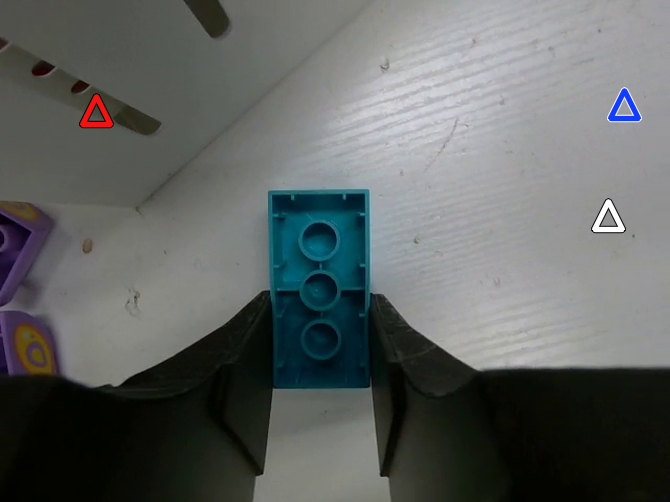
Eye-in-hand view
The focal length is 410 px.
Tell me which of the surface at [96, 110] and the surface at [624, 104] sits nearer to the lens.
Of the surface at [96, 110] and the surface at [624, 104], the lower depth value goes to the surface at [96, 110].
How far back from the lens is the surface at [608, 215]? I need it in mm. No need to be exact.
The range from the camera to the surface at [608, 215] is 148 mm.
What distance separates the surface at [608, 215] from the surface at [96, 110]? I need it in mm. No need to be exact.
Going straight from the surface at [608, 215] to the surface at [96, 110] covers 164 mm.
